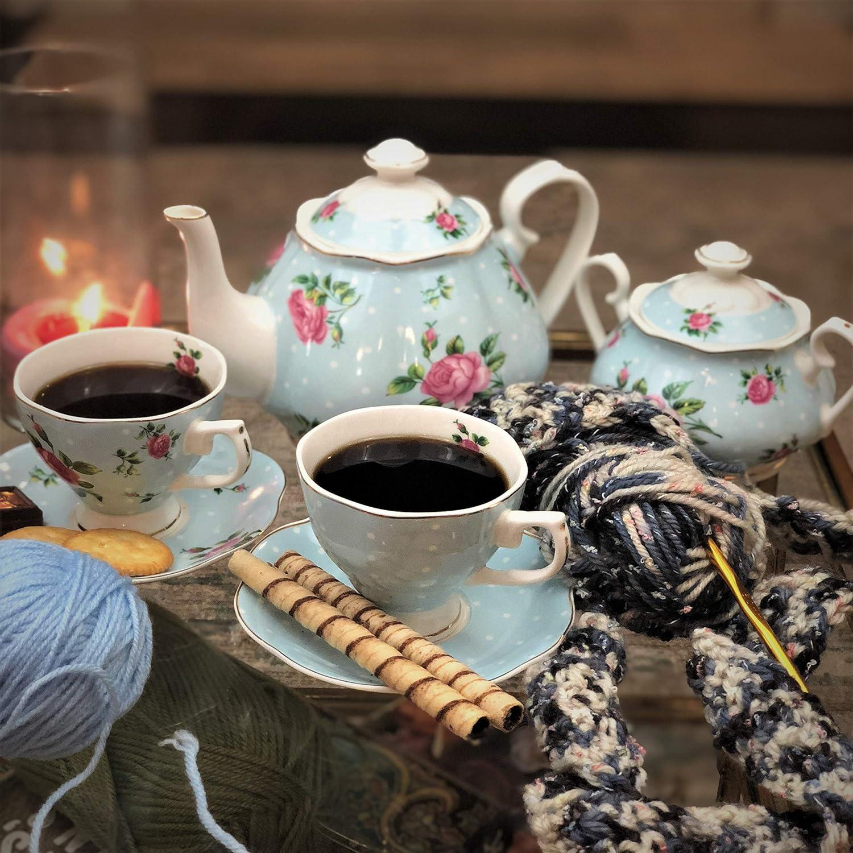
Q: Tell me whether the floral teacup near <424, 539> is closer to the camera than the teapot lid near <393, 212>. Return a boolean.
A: true
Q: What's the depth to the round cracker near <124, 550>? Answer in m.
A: 0.755m
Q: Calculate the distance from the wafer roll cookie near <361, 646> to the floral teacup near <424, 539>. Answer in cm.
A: 5.4cm
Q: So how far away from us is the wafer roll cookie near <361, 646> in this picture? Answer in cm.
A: 69.1cm
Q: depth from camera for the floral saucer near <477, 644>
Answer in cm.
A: 72.5cm
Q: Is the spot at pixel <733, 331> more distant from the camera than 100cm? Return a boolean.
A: false
